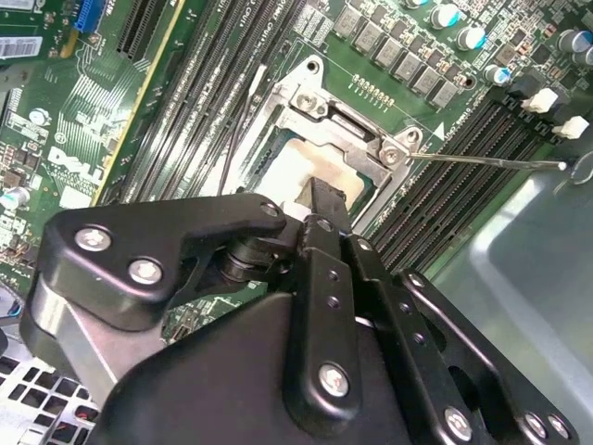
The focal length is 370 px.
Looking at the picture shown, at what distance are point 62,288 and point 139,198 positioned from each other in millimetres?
123

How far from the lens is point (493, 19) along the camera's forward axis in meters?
0.152

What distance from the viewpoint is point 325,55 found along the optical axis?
0.515ft

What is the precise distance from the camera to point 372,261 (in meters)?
0.119

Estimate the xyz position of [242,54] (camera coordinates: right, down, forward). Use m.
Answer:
(-0.022, -0.070, 0.155)

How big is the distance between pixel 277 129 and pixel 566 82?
13.3cm

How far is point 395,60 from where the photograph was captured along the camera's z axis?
15.6 cm

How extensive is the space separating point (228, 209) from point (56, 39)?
0.328 feet

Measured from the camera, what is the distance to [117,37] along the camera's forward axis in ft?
0.501

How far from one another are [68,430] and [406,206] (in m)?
0.248

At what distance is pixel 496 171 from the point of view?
0.595ft

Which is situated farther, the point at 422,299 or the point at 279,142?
the point at 279,142

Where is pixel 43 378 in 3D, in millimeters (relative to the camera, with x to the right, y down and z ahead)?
(-169, 106, 243)

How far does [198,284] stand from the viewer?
0.335 feet

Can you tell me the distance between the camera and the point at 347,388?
6.3 centimetres

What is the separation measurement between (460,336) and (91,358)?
9.1 centimetres

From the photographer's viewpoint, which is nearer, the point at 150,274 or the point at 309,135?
the point at 150,274

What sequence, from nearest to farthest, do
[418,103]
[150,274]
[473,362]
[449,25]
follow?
[150,274], [473,362], [449,25], [418,103]

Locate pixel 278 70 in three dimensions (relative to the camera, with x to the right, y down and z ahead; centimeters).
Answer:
(-0.7, -6.5, 15.9)

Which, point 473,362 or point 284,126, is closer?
point 473,362

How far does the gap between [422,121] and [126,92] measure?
0.136 meters

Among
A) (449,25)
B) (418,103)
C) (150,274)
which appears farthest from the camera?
(418,103)

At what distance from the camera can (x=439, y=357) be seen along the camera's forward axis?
0.269 feet
